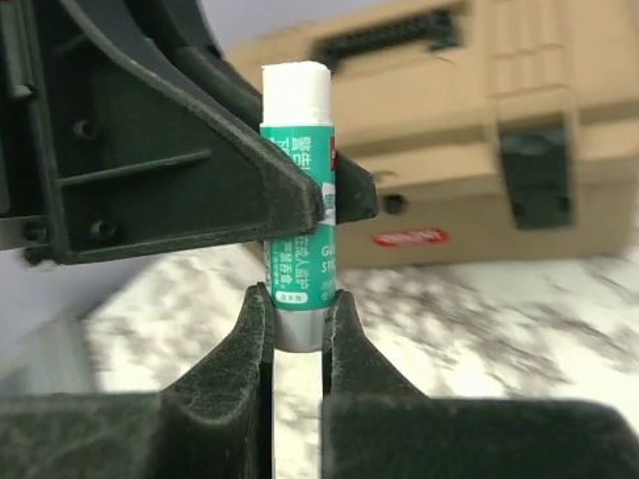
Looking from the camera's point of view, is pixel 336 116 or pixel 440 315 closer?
pixel 336 116

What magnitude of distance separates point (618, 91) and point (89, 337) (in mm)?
725

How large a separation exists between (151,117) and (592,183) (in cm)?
35.9

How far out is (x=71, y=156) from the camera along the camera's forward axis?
0.499ft

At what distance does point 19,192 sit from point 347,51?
422 millimetres

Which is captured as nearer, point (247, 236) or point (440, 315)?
point (247, 236)

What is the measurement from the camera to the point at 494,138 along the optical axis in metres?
0.380

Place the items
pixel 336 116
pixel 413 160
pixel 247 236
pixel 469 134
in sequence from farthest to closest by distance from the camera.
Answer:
pixel 336 116 → pixel 413 160 → pixel 469 134 → pixel 247 236

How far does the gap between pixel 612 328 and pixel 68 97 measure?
1.563 feet

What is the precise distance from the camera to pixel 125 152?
155 millimetres

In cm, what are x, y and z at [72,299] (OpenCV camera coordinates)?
(-38.4, 9.4, 80.8)

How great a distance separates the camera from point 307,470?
0.503 meters

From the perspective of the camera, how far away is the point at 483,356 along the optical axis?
0.497 meters

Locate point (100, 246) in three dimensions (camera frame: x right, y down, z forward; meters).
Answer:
(-0.066, 0.002, 0.156)

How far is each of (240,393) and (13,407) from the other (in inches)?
1.85

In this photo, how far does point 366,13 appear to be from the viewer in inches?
21.19

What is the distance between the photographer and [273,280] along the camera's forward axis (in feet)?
0.443

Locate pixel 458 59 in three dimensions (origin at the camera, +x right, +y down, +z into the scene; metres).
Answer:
(0.118, -0.152, 0.429)

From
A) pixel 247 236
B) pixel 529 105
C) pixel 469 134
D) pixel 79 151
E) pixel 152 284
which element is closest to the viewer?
pixel 247 236

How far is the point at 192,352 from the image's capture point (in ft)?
2.161

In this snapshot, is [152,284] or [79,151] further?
[152,284]

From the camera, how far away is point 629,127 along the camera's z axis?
13.96 inches

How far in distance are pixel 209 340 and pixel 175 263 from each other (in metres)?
0.170
